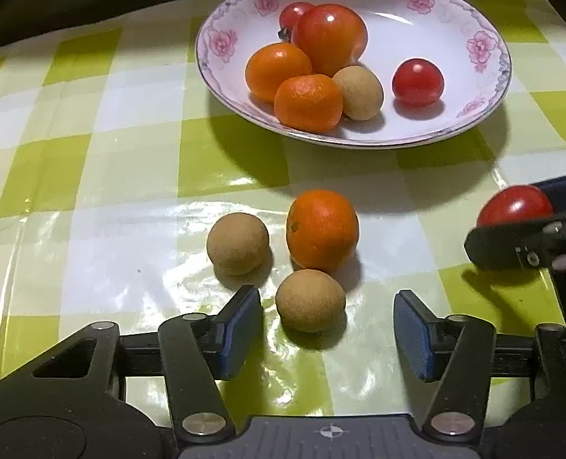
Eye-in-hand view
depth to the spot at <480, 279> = 17 centimeters
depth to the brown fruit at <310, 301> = 15 centimeters
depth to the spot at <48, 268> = 18 centimeters
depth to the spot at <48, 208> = 20 centimeters
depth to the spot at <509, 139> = 21 centimeters
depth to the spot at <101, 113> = 24 centimeters
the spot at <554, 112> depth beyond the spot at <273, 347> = 6 centimeters
